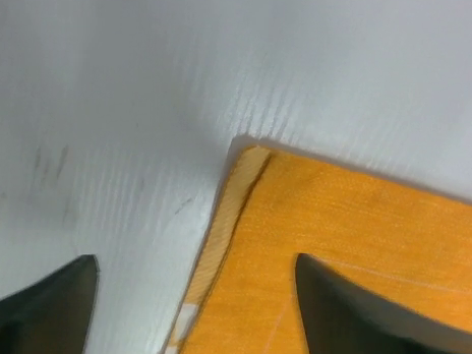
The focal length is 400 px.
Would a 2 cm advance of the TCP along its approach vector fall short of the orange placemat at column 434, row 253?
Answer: yes
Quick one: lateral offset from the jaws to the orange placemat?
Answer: 12.4 cm to the right
